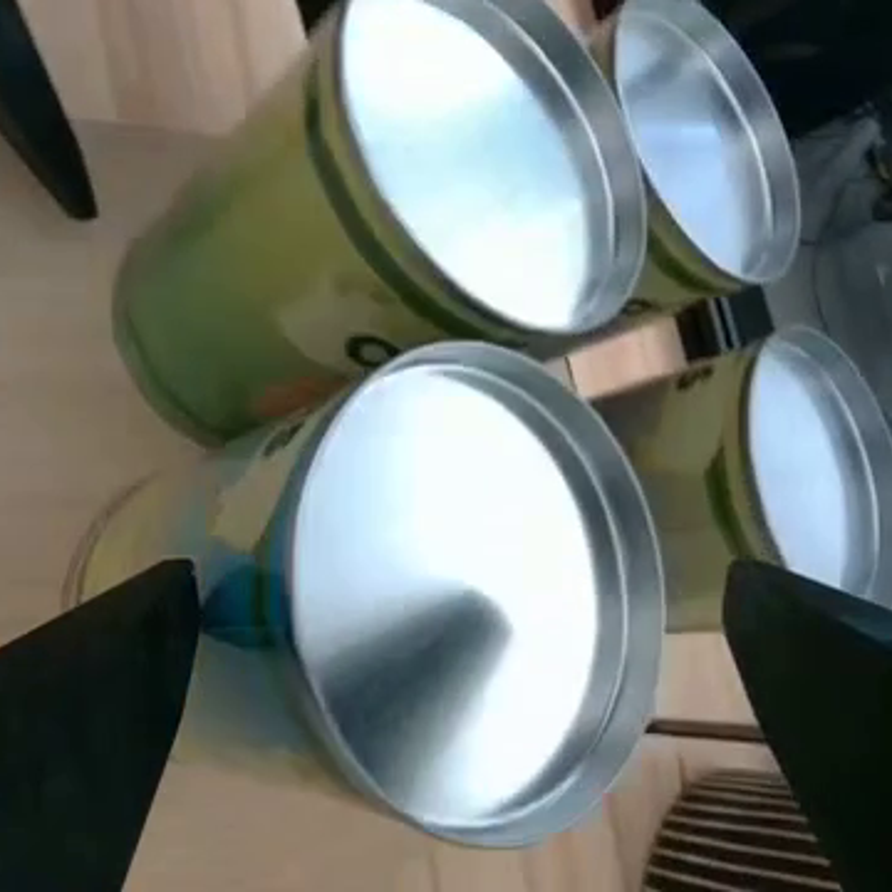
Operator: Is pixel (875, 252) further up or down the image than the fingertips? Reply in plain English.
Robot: Pixel (875, 252) is further up in the image.
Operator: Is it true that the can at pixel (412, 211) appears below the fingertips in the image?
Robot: No.
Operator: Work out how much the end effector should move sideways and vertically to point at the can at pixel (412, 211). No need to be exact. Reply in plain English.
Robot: Go 0.01m left and 0.05m up.
